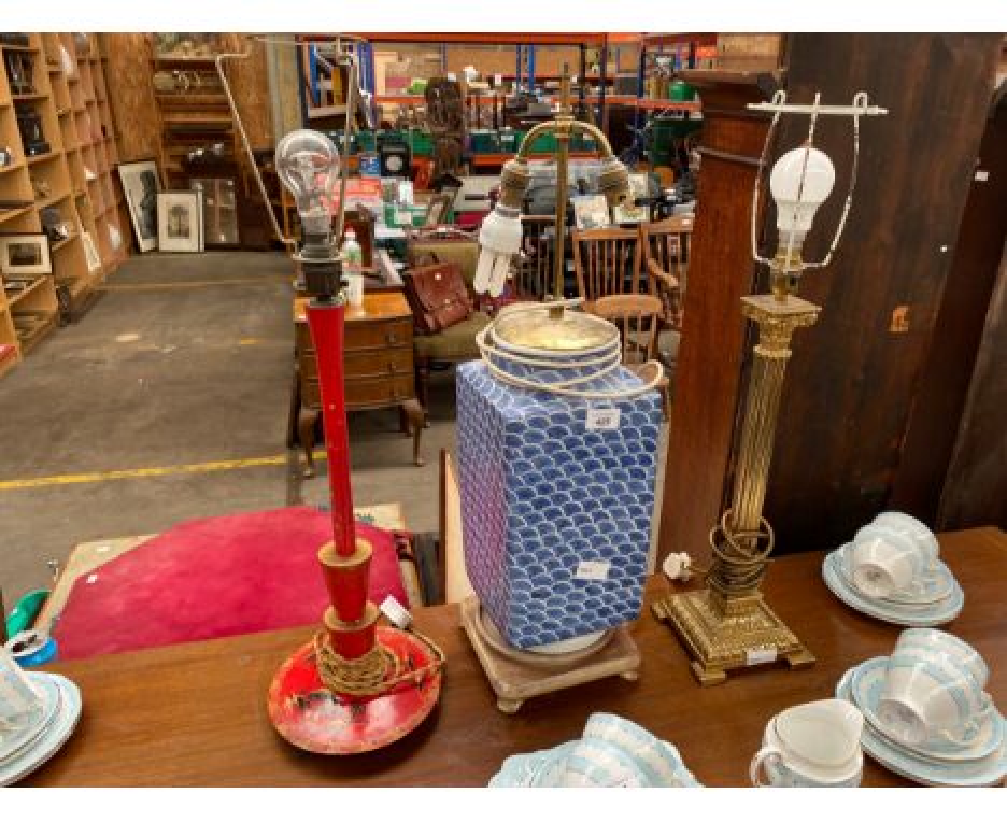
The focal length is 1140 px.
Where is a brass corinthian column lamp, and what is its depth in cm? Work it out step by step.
Pixel: (777, 315)
Edge pixels: (717, 681), (816, 95)
Size in pixels = √((816 − 717)² + (681 − 95)²) = 594 px
Real size ≈ 56.3 cm
Depth = focal length × real size / size in pixels = 1140 × 56.3 / 594 = 108.1 cm
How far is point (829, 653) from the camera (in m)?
1.114
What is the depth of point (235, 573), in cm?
149.2
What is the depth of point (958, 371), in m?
1.472
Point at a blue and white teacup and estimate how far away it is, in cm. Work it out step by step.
Pixel: (932, 696)
Edge pixels: (889, 657), (973, 739)
Size in pixels = √((973 − 889)² + (739 − 657)²) = 117 px
Real size ≈ 10.0 cm
Depth = focal length × real size / size in pixels = 1140 × 10.0 / 117 = 97.4 cm
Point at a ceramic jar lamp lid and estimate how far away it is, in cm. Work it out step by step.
Pixel: (554, 330)
Edge pixels: (495, 326), (618, 334)
Size in pixels = √((618 − 495)² + (334 − 326)²) = 123 px
Real size ≈ 10.8 cm
Depth = focal length × real size / size in pixels = 1140 × 10.8 / 123 = 100.1 cm
